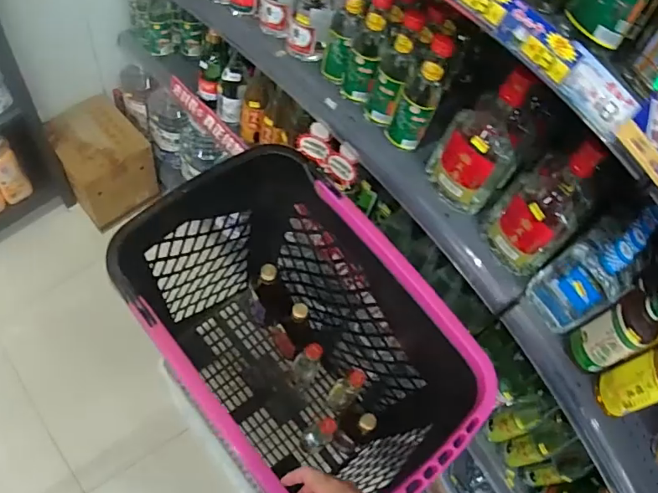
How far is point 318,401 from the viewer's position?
1082 millimetres

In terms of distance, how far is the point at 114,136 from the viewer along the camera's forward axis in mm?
1341

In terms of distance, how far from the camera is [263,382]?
108.0 centimetres

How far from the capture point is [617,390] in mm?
628

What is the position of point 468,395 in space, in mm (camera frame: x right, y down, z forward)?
(223, 219, 757)

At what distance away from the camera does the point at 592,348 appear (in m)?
0.630

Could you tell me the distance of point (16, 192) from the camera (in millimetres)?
1279

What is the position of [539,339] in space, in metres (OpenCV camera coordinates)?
(0.314, 0.120, 0.707)

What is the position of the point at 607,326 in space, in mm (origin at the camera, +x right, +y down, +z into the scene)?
(380, 85, 616)

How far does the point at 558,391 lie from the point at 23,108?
1286 mm

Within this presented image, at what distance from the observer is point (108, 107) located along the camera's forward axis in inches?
54.73

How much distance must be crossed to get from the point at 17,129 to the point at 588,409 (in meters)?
1.393

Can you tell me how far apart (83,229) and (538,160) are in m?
1.299

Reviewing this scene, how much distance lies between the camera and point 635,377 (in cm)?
59.4

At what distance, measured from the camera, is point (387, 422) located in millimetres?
993

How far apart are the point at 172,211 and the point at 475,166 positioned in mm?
454
